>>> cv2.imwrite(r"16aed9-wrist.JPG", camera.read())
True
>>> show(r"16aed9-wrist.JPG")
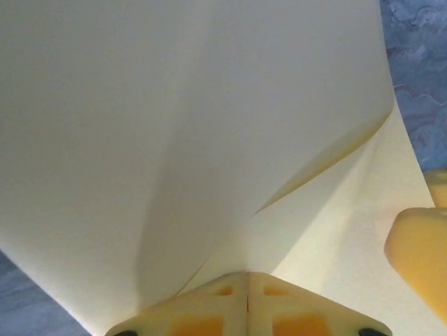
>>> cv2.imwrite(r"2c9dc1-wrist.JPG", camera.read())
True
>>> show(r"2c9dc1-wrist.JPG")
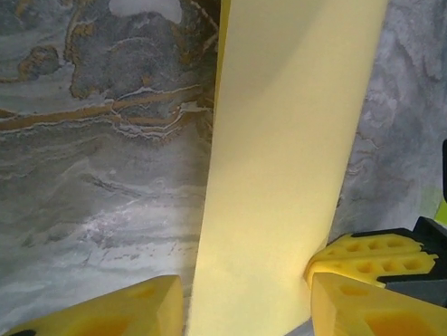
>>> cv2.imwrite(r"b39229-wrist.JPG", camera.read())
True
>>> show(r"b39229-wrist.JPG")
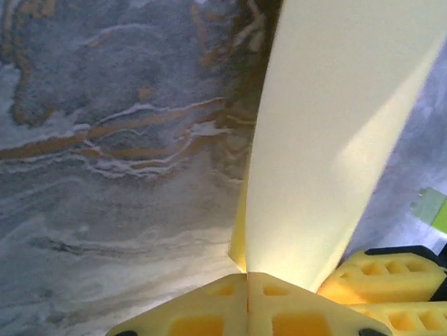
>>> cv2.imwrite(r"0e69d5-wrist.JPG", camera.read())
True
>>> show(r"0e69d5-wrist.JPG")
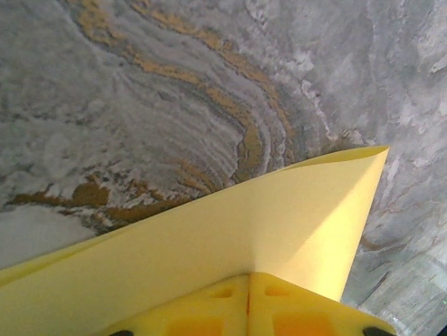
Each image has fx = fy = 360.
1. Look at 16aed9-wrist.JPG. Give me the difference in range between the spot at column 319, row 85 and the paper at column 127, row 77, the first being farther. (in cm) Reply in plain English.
Estimated 2.6 centimetres.
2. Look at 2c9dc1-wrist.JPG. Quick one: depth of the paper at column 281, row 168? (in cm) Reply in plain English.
Close to 14.8 centimetres.
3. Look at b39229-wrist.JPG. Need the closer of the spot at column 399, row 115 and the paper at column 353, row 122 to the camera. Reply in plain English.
The nearer one is the paper at column 353, row 122.
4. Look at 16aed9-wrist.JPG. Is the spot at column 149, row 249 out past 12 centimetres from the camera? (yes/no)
No.
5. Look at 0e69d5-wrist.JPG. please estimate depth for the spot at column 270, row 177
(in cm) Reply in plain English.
7.8 centimetres.
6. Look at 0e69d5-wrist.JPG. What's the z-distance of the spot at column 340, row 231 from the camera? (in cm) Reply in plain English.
10.6 centimetres from the camera.
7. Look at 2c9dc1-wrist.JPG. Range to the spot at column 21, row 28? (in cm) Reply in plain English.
Approximately 8.0 centimetres.
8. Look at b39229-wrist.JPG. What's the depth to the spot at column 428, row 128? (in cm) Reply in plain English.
Approximately 18.7 centimetres.
